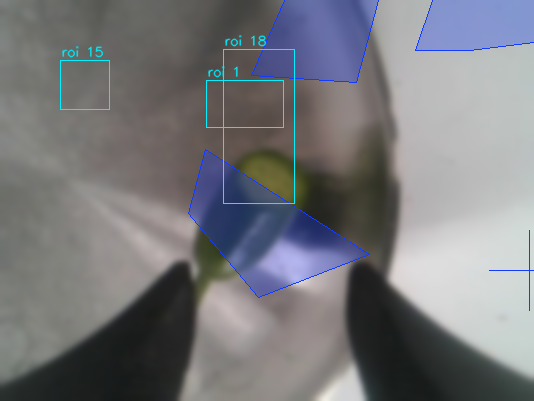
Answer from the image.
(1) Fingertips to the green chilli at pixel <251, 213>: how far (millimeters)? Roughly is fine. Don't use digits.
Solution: twenty-seven millimetres
